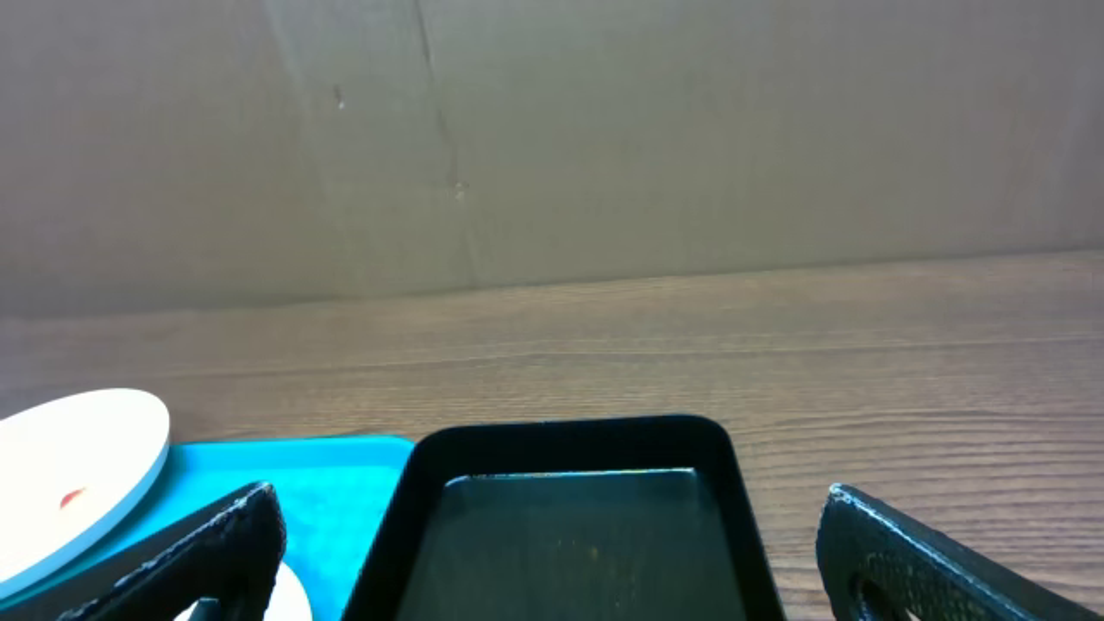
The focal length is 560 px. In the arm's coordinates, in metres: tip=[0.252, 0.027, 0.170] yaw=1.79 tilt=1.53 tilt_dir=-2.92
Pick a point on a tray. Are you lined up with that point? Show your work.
Tray: pixel (332, 475)
Going straight down, the gripper lands: below the image
Gap right in the image ≈ -0.174 m
Gap up in the image ≈ 0.223 m
Image right, in the arm's axes = (cos(yaw), sin(yaw)) = (cos(1.79), sin(1.79)) = (-0.217, 0.976)
Image up, in the arm's axes = (-sin(yaw), cos(yaw)) = (-0.976, -0.217)
Move = gap right × image right + gap up × image up = -0.174 × (-0.217, 0.976) + 0.223 × (-0.976, -0.217) = (-0.180, -0.218) m
Target = tip + move = (0.252, 0.027) + (-0.180, -0.218) = (0.072, -0.191) m
Distance to move = √((-0.180)² + (-0.218)²) = 0.283 m
Lined up (within 0.02 m)? 0.283 ≥ 0.02, so no
